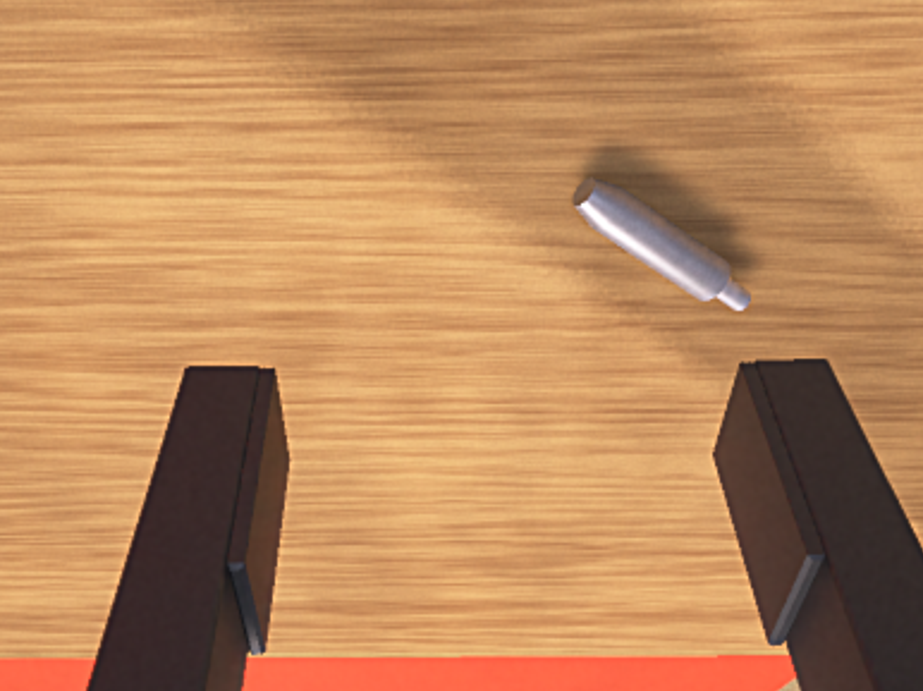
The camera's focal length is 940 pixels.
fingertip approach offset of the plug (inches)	3.0
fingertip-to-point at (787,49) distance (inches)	4.2
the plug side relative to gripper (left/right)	right
